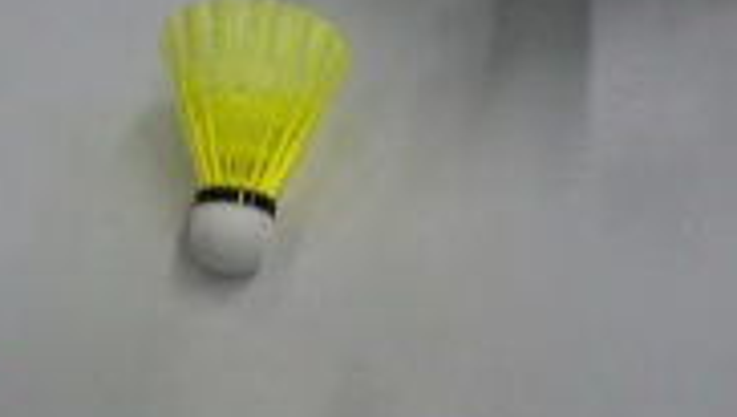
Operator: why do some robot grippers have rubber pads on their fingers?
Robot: Rubber pads add friction and a bit of give, so objects are less likely to slip or get damaged.
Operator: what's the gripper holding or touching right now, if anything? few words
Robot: Nothing that can be seen
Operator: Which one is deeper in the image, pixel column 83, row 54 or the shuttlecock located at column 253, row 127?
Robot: pixel column 83, row 54
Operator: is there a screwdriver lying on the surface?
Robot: No, there's no screwdriver in view.
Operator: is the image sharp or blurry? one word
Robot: Blurry
